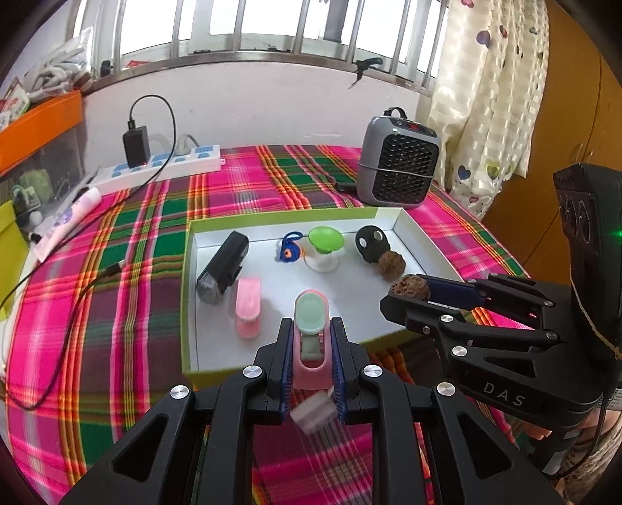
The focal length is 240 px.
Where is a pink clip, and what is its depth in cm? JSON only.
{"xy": [249, 286], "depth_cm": 17.5}
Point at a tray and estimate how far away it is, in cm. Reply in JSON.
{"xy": [212, 349], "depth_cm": 15.5}
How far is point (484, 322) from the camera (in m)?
0.21
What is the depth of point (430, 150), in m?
0.27
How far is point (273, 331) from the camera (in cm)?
17.6
